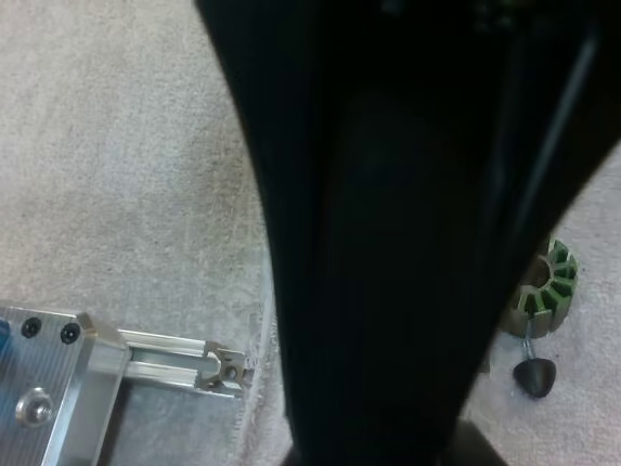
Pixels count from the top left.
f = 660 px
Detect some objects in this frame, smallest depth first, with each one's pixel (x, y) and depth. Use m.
1. small silver metal part: [545, 293], 0.296 m
2. small silver metal part: [36, 408], 0.304 m
3. black cone-shaped knob: [535, 376], 0.307 m
4. small silver metal part: [529, 352], 0.322 m
5. small silver metal part: [210, 367], 0.336 m

